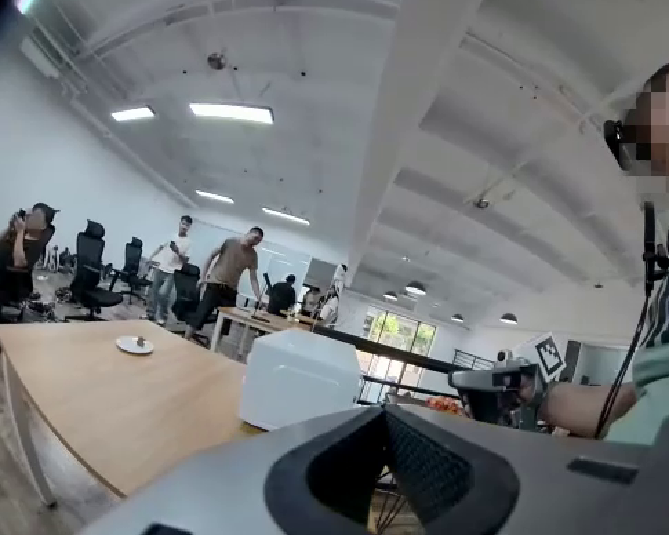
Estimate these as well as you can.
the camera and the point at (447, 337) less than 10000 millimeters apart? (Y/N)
Y

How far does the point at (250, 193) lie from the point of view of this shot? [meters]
6.558

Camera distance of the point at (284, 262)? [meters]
6.176

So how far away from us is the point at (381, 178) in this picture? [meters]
1.518

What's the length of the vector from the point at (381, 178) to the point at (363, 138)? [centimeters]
205.5

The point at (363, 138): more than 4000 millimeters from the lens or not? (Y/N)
N

